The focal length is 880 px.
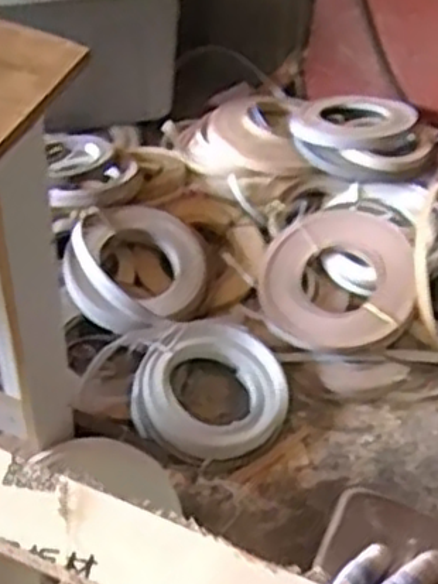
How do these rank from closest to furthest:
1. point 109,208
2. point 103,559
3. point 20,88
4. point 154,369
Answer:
point 103,559
point 20,88
point 154,369
point 109,208

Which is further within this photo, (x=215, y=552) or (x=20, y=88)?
(x=20, y=88)

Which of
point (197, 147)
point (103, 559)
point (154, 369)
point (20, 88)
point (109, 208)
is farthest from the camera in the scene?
point (197, 147)

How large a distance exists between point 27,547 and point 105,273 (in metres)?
1.51

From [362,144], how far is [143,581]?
1.77 metres

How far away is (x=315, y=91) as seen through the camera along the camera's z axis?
246.5cm

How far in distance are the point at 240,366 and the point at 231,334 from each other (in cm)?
7.1

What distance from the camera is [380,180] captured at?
210.2 cm

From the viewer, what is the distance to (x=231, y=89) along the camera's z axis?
2575 millimetres

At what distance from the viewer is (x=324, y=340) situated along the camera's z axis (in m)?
1.84

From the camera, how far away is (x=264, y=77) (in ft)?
8.63

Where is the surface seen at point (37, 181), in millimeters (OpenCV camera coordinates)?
(-210, -126, 1038)

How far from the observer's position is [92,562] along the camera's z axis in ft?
1.66

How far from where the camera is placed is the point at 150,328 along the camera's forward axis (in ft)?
5.84

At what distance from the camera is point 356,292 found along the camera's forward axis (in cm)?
193.8

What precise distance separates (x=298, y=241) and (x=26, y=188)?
1036 mm

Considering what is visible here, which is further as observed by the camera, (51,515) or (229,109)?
(229,109)

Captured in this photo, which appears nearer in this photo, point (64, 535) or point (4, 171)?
point (64, 535)

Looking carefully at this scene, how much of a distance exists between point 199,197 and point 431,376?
72.1cm

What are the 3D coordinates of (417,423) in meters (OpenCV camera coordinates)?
(0.401, 0.266, 1.771)

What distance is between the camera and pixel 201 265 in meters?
1.94

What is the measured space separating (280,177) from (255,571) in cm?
171.3

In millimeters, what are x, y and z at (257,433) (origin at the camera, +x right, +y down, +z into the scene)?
(75, 274, 1693)
